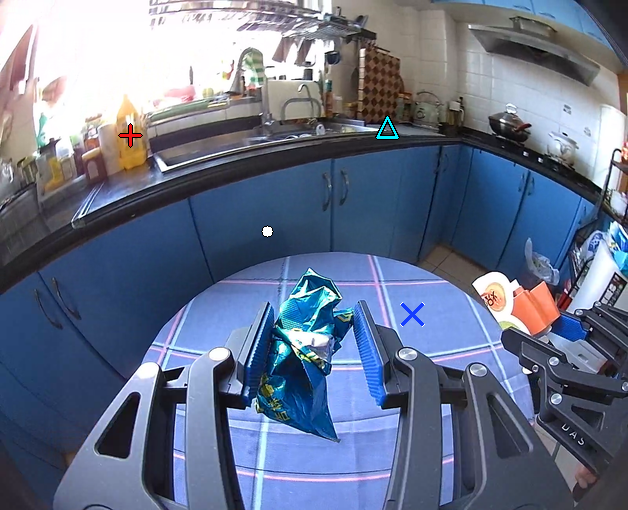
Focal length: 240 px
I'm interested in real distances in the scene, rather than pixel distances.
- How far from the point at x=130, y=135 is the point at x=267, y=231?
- Approx. 20.7 inches.
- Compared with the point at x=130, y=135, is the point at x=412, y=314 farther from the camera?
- No.
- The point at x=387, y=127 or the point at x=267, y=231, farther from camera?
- The point at x=387, y=127.
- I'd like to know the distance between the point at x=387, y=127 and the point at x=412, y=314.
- Approx. 37.8 inches.
